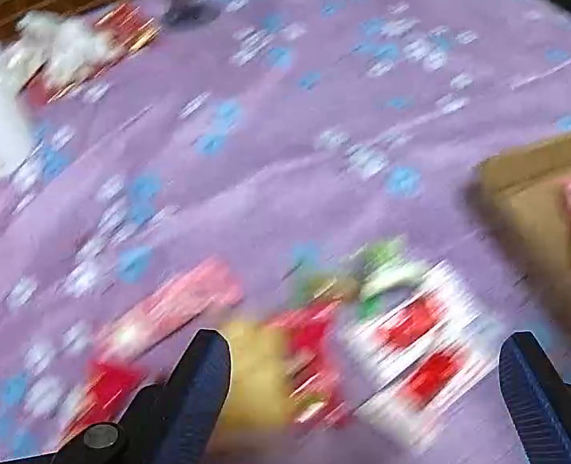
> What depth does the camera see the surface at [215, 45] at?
Maybe 51.4 centimeters.
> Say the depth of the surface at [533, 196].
The surface at [533, 196] sits about 31.6 centimeters away.
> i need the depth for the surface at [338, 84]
44.0 centimeters, roughly.
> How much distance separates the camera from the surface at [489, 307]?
27.0 centimeters or so.
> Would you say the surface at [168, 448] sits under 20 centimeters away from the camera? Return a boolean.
True
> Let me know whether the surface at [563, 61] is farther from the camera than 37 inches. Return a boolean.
False
